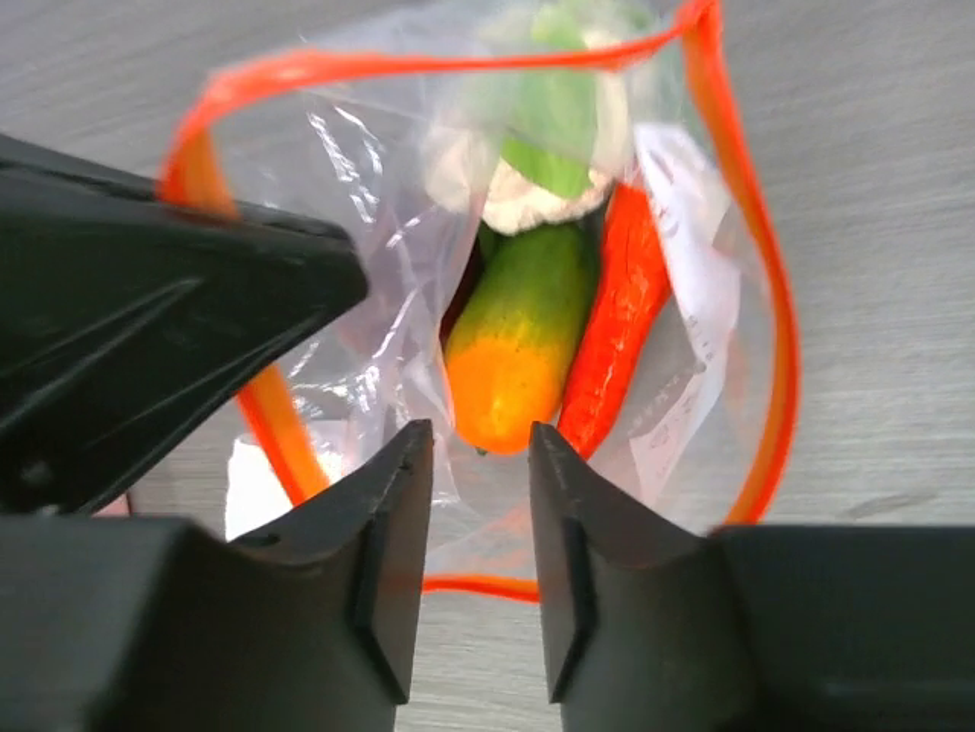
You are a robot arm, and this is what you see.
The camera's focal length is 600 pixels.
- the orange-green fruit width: 5 cm
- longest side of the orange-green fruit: 10 cm
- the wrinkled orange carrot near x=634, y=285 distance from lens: 25 cm
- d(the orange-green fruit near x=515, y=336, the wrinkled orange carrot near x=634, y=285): 5 cm
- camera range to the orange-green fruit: 26 cm
